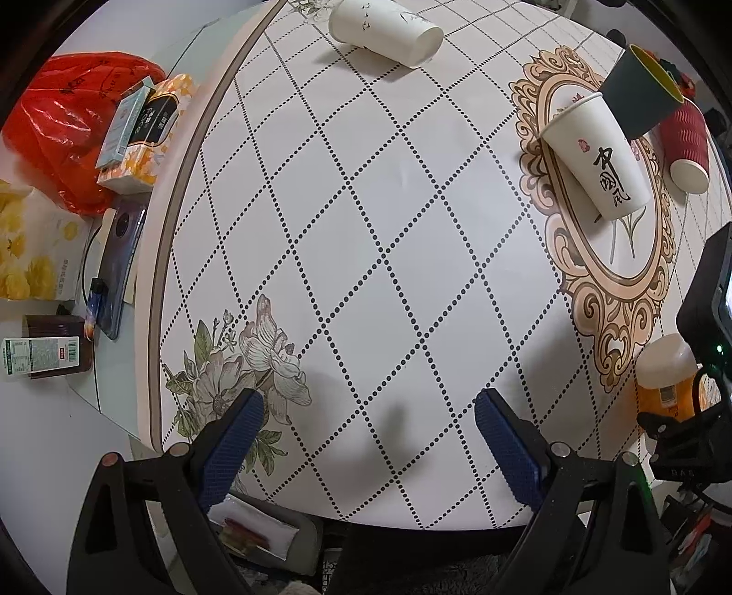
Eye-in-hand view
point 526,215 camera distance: 179 mm
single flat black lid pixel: single flat black lid not visible
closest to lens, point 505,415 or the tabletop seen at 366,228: point 505,415
